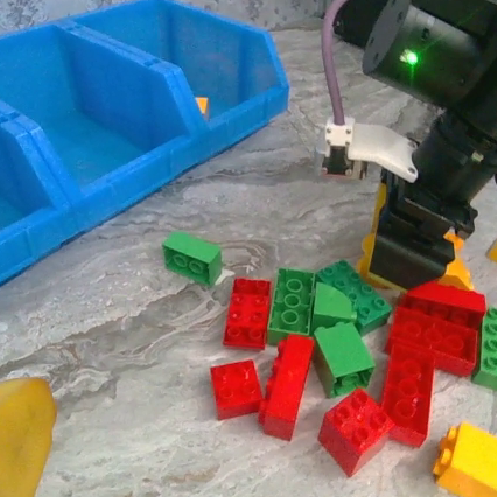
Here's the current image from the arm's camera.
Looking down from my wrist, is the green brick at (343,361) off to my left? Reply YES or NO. NO
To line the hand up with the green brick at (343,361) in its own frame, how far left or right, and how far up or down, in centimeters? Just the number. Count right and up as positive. (4.6, -14.7)
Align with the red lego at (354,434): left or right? right
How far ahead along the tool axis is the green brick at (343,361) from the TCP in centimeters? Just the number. 18.0
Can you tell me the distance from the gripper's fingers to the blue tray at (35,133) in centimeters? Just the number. 35.4
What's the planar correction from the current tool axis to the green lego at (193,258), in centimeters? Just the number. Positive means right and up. (-7.3, -12.0)
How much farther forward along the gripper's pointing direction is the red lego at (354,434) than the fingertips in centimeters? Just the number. 12.5
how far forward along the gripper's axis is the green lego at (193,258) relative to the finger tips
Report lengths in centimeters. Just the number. 27.6
